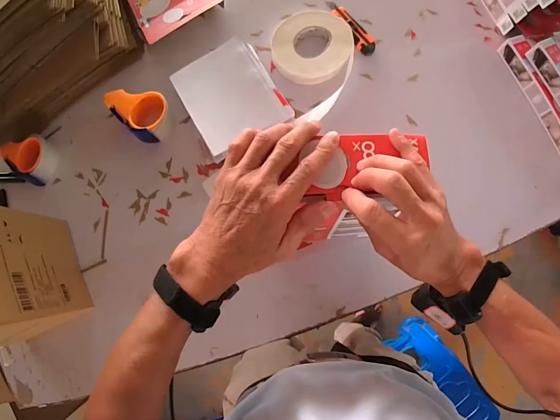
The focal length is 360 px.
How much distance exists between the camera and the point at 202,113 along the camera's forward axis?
2.042 feet

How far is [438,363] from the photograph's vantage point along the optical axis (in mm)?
855

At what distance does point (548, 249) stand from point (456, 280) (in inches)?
60.26

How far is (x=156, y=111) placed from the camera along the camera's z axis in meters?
0.662

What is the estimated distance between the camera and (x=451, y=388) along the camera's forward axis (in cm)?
75.7

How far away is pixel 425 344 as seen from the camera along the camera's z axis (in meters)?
1.002

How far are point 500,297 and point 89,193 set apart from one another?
73.6 cm

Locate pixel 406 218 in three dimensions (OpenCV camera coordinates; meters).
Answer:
(0.105, 0.007, 0.282)

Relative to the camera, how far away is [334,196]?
33.0 centimetres

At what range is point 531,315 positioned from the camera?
27.2cm

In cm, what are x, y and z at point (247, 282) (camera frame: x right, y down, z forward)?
(-6.2, 13.0, 63.7)

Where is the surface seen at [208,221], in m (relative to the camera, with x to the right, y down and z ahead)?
(-0.067, 0.010, 0.328)

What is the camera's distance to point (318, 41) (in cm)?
70.1

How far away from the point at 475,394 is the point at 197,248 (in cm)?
85.0

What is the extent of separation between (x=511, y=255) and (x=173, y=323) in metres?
1.585

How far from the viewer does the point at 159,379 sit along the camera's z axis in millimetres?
297
